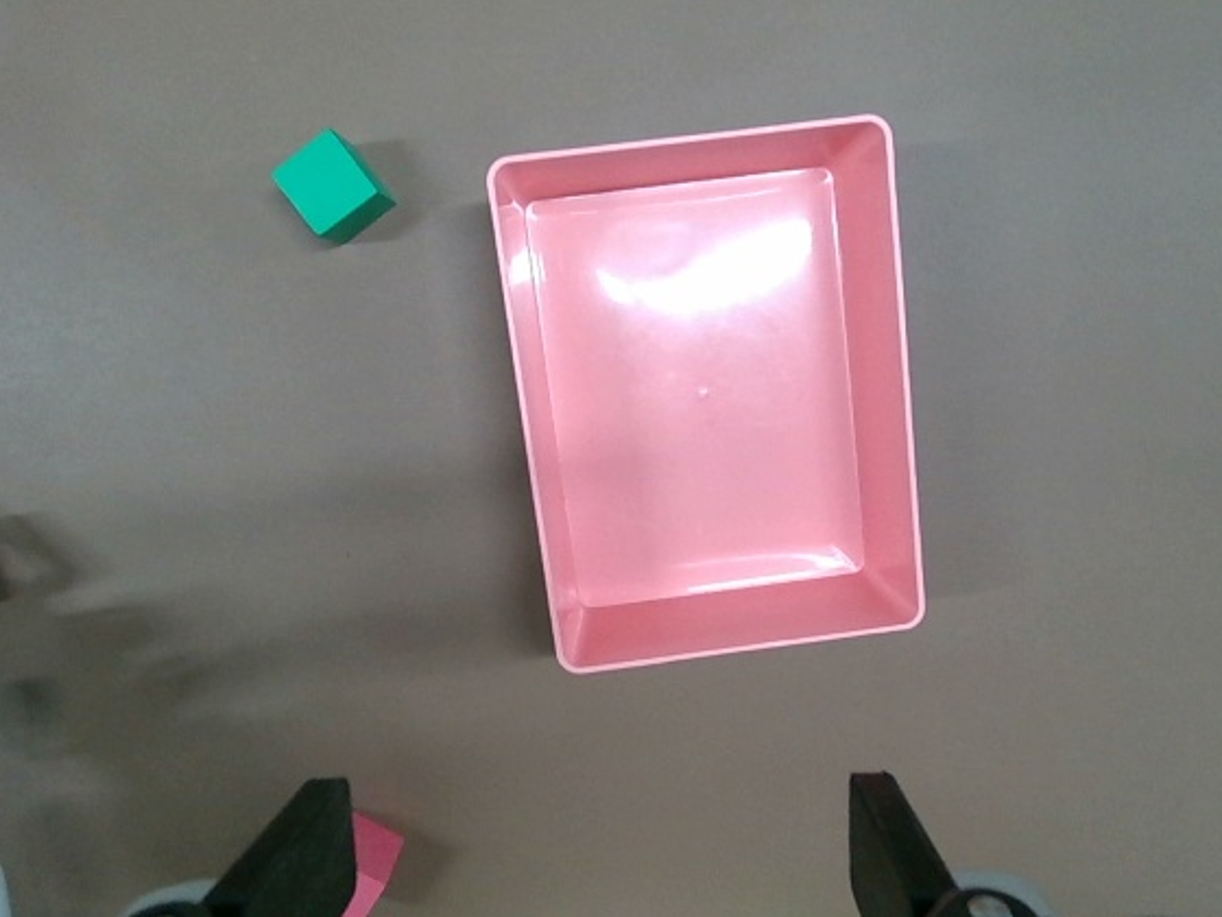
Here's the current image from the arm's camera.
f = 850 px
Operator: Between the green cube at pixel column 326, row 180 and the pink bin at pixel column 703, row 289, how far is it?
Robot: 10.2 inches
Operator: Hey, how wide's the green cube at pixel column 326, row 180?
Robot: 2.0 inches
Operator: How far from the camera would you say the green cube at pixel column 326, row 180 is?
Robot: 21.0 inches
